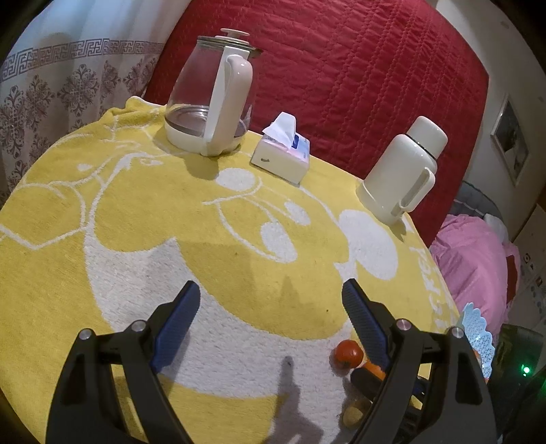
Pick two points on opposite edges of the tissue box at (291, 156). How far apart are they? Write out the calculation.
True size ≈ 9.2 cm
Endpoints: (259, 141), (309, 165)
Size in pixels = √((309 - 259)² + (165 - 141)²) = 55 px
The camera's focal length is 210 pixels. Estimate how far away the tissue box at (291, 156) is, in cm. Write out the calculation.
Distance = focal length × true size / size in pixels = 210 × 9.2 / 55 = 35.1 cm
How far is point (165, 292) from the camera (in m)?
0.149
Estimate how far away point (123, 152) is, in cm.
22.7
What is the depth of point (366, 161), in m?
0.865
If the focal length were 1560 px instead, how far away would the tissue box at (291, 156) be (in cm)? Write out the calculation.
Distance = focal length × true size / size in pixels = 1560 × 9.2 / 55 = 260.9 cm
